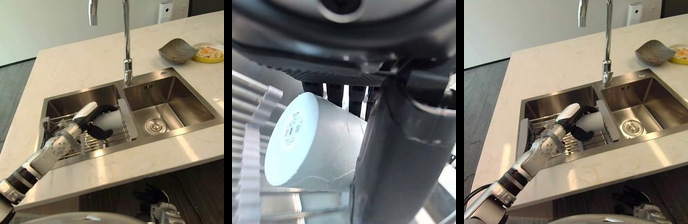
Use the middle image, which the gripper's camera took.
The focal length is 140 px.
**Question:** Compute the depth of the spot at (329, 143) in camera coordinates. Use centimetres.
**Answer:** ~8.8 cm

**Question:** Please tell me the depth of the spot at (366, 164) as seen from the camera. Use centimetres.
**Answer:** ~6.4 cm

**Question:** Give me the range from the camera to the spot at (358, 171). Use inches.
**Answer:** ~2.9 in

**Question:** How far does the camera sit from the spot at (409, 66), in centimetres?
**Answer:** ~4.8 cm

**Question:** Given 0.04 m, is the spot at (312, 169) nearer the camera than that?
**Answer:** nope

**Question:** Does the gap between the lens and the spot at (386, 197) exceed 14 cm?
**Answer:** nope

